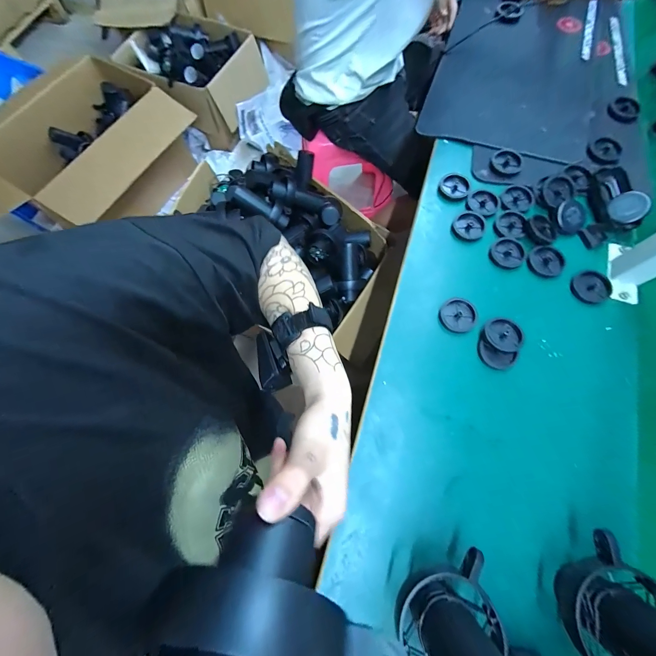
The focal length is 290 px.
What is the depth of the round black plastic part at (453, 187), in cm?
50.6
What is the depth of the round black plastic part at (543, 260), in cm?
45.6
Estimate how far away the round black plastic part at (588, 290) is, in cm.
44.0
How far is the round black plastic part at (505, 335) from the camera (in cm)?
41.2
